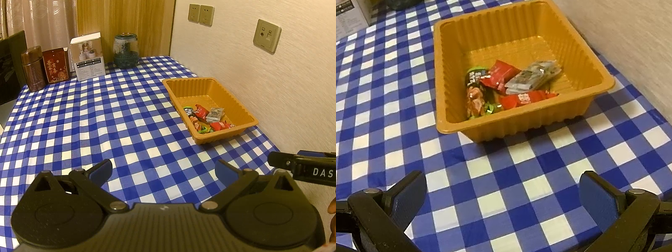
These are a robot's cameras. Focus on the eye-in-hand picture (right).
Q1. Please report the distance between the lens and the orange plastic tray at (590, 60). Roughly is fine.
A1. 39 cm.

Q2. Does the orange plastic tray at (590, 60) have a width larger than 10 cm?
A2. Yes.

